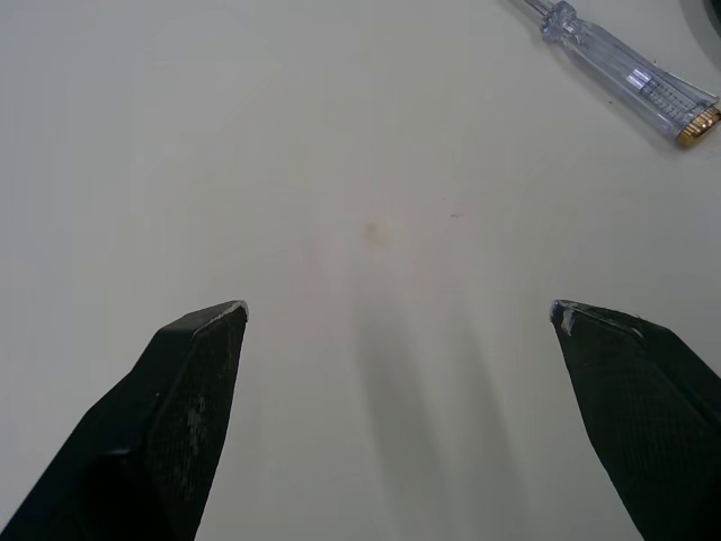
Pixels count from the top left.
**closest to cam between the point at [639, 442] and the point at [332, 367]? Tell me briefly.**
The closer one is the point at [639, 442].

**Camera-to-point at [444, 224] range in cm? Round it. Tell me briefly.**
That's 16cm.

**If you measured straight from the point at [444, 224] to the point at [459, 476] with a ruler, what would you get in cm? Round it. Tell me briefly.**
Best guess: 9cm.

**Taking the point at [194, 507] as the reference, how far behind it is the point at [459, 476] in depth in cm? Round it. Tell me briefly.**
About 7cm further away.

